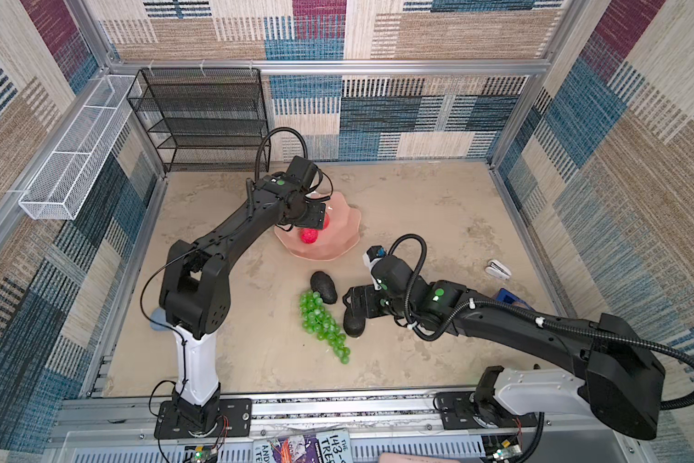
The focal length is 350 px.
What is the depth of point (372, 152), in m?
1.251
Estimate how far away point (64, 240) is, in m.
0.794
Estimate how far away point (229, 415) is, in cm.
74.8
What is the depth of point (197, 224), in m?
1.078
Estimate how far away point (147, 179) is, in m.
1.212
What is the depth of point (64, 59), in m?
0.807
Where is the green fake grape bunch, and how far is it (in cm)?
(315, 319), 84.2 cm
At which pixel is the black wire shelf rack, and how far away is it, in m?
(193, 120), 1.124 m
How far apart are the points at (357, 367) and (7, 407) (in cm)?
68.6
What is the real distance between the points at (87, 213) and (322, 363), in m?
0.686
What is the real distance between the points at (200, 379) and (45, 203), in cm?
46.1
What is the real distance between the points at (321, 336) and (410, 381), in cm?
22.5
